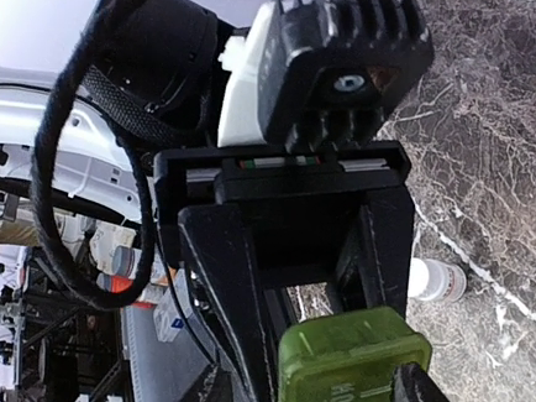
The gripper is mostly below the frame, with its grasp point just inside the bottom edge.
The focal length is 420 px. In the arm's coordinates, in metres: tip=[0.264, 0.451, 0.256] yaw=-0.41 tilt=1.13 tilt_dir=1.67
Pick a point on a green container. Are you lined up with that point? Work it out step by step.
Green container: pixel (341, 359)
Where the gripper would land if lowered vertically: (311, 382)
Offset right in the picture ≈ 0.005 m
Offset up in the picture ≈ 0.006 m
Picture right, in the arm's axes = (cos(yaw), sin(yaw)) = (cos(-0.41), sin(-0.41)) = (0.917, -0.399)
Picture up, in the arm's axes = (-sin(yaw), cos(yaw)) = (0.399, 0.917)
Move = offset right * picture right + offset up * picture up = 0.005 * (0.917, -0.399) + 0.006 * (0.399, 0.917) = (0.007, 0.004) m
Target = tip + move = (0.264, 0.451) + (0.007, 0.004) = (0.271, 0.455) m
Length of the move = sqrt(0.007^2 + 0.004^2) = 0.008 m
Lined up (within 0.02 m)? 0.008 < 0.02, so yes
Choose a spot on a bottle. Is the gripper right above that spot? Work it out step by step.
Bottle: pixel (435, 281)
Where the gripper would land if lowered vertically: (311, 382)
Offset right in the picture ≈ -0.074 m, ignoring height (the point only appears right of the landing spot because of the viewpoint)
Offset up in the picture ≈ 0.062 m
Picture right, in the arm's axes = (cos(yaw), sin(yaw)) = (cos(-0.41), sin(-0.41)) = (0.917, -0.399)
Picture up, in the arm's axes = (-sin(yaw), cos(yaw)) = (0.399, 0.917)
Move = offset right * picture right + offset up * picture up = -0.074 * (0.917, -0.399) + 0.062 * (0.399, 0.917) = (-0.043, 0.086) m
Target = tip + move = (0.264, 0.451) + (-0.043, 0.086) = (0.221, 0.537) m
Length of the move = sqrt((-0.043)^2 + 0.086^2) = 0.096 m
Lined up (within 0.02 m)? 0.096 >= 0.02, so no
